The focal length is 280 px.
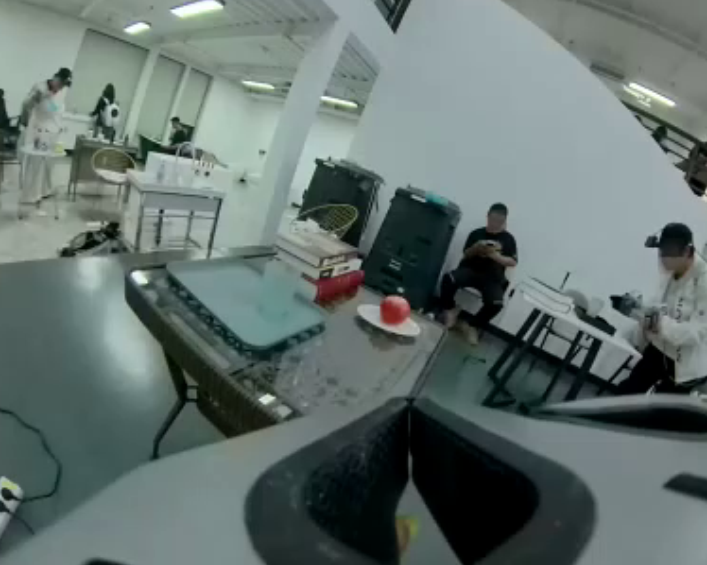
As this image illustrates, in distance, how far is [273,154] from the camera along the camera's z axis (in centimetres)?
261.4

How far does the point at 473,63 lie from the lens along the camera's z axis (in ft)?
7.84

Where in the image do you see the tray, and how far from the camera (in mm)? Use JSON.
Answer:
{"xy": [246, 303], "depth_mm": 626}

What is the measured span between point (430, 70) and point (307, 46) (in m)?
1.87

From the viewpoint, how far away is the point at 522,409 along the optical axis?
161.9cm

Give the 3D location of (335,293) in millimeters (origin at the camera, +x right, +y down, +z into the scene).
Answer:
(-52, 33, 827)

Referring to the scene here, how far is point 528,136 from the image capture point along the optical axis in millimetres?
2278

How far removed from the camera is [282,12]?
2.63m

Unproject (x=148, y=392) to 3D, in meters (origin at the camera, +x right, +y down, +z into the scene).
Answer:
(-0.915, 0.488, 1.131)

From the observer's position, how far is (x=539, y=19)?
142.18 inches

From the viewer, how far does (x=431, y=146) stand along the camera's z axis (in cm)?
275.7

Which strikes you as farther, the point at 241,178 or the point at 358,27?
the point at 241,178

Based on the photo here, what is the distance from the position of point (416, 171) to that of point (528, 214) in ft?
4.11

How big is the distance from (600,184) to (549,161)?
557mm

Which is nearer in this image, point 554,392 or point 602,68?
point 554,392

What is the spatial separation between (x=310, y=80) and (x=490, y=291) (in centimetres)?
253.7

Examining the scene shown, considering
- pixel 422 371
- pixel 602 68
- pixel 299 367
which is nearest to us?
pixel 299 367

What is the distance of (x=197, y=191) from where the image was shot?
82.90 inches
